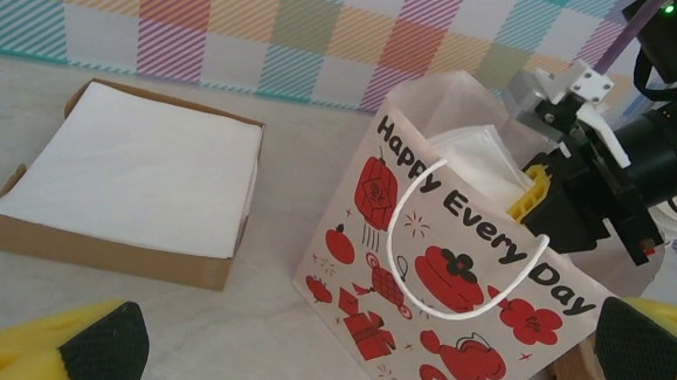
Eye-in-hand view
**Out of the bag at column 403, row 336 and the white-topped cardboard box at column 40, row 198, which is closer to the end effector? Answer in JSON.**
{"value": "bag"}

